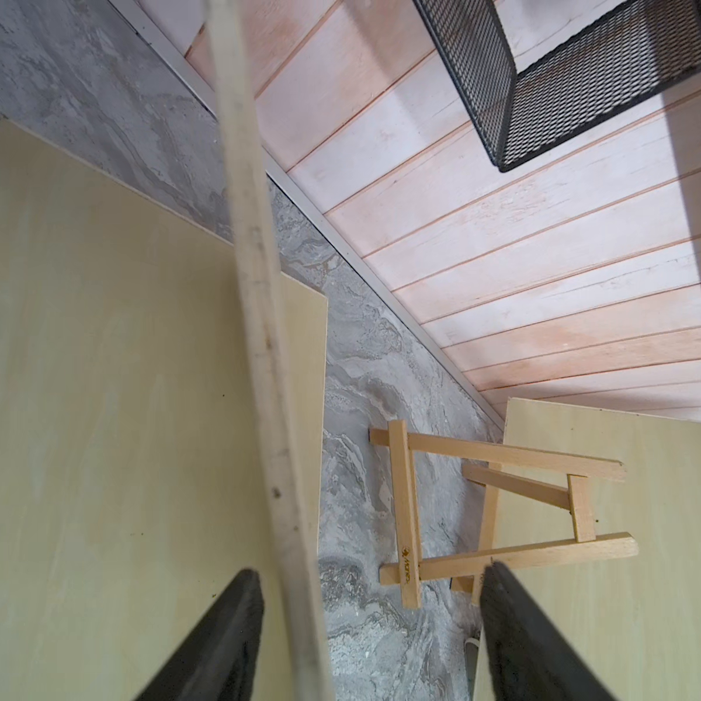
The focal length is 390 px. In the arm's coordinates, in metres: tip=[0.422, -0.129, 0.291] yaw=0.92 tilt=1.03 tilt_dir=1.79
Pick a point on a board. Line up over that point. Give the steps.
Board: pixel (81, 521)
Going straight down, the gripper lands at: (118, 512)
Offset right in the image ≈ -0.018 m
Offset up in the image ≈ -0.003 m
Image right, in the arm's axes = (cos(yaw), sin(yaw)) = (cos(0.92), sin(0.92)) = (0.606, 0.796)
Image up, in the arm's axes = (-sin(yaw), cos(yaw)) = (-0.796, 0.606)
Move = offset right × image right + offset up × image up = -0.018 × (0.606, 0.796) + (-0.003) × (-0.796, 0.606) = (-0.009, -0.016) m
Target = tip + move = (0.422, -0.129) + (-0.009, -0.016) = (0.413, -0.145) m
Length of the move = √((-0.009)² + (-0.016)²) = 0.018 m
Lined up before moving (within 0.02 m)? 0.018 < 0.02, so yes
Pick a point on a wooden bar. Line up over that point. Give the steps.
Wooden bar: pixel (568, 463)
Going straight down, the gripper lands at: (118, 512)
Offset right in the image ≈ 0.342 m
Offset up in the image ≈ 0.025 m
Image right, in the arm's axes = (cos(yaw), sin(yaw)) = (cos(0.92), sin(0.92)) = (0.606, 0.796)
Image up, in the arm's axes = (-sin(yaw), cos(yaw)) = (-0.796, 0.606)
Move = offset right × image right + offset up × image up = 0.342 × (0.606, 0.796) + 0.025 × (-0.796, 0.606) = (0.187, 0.287) m
Target = tip + move = (0.422, -0.129) + (0.187, 0.287) = (0.609, 0.158) m
Length of the move = √(0.187² + 0.287²) = 0.343 m
Lined up before moving (within 0.02 m)? 0.343 ≥ 0.02, so no
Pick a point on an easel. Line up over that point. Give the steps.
Easel: pixel (591, 546)
Going straight down, the gripper lands at: (118, 512)
Offset right in the image ≈ 0.363 m
Offset up in the image ≈ -0.047 m
Image right, in the arm's axes = (cos(yaw), sin(yaw)) = (cos(0.92), sin(0.92)) = (0.606, 0.796)
Image up, in the arm's axes = (-sin(yaw), cos(yaw)) = (-0.796, 0.606)
Move = offset right × image right + offset up × image up = 0.363 × (0.606, 0.796) + (-0.047) × (-0.796, 0.606) = (0.257, 0.260) m
Target = tip + move = (0.422, -0.129) + (0.257, 0.260) = (0.679, 0.131) m
Length of the move = √(0.257² + 0.260²) = 0.366 m
Lined up before moving (within 0.02 m)? 0.366 ≥ 0.02, so no
